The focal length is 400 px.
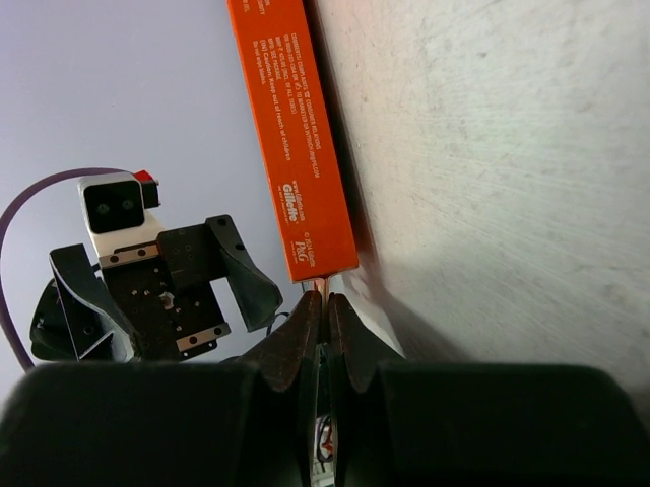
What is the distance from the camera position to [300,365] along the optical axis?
0.077 m

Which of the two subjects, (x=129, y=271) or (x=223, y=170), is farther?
(x=223, y=170)

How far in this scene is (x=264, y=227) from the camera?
2.294 ft

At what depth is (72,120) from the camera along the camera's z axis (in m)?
0.595

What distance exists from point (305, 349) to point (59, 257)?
25.9cm

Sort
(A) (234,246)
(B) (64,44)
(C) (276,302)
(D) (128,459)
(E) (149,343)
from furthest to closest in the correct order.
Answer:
1. (B) (64,44)
2. (A) (234,246)
3. (E) (149,343)
4. (C) (276,302)
5. (D) (128,459)

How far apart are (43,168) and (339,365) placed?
693 millimetres

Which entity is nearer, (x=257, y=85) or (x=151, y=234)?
(x=257, y=85)

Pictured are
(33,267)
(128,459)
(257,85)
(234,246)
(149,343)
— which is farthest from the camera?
(33,267)

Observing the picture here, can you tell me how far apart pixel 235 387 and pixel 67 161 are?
703 mm

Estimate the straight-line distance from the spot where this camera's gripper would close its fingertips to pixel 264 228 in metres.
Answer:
0.561

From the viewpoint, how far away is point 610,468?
0.028 metres

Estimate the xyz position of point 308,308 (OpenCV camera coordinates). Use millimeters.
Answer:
(-4, 20, 118)

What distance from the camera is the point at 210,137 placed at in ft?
2.109

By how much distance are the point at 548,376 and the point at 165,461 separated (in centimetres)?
3.1

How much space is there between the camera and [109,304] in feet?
0.771

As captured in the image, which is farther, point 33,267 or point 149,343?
point 33,267

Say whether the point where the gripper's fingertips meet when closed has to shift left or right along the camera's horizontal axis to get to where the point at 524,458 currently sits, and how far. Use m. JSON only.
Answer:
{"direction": "right", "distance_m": 0.018}

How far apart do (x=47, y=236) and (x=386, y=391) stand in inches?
29.24

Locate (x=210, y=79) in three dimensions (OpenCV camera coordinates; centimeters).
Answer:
(-17.5, -25.4, 62.1)

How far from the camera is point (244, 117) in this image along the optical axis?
25.39 inches

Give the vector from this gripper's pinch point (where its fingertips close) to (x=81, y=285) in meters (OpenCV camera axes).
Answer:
(-0.154, 0.009, 0.108)

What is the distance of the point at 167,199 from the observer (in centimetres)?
65.3

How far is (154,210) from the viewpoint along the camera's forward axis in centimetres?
65.3

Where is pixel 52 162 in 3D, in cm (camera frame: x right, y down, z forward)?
(-41.3, -12.1, 60.3)

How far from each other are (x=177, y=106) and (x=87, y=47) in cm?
14.3

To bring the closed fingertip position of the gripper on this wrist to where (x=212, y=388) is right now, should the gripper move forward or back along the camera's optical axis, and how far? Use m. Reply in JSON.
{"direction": "back", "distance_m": 0.116}
